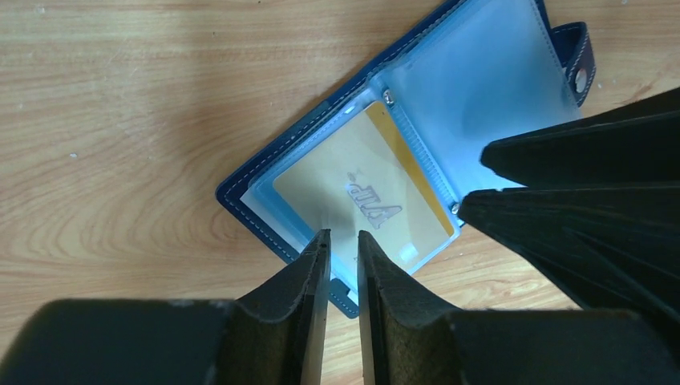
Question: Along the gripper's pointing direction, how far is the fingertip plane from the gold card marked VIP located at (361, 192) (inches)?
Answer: 0.7

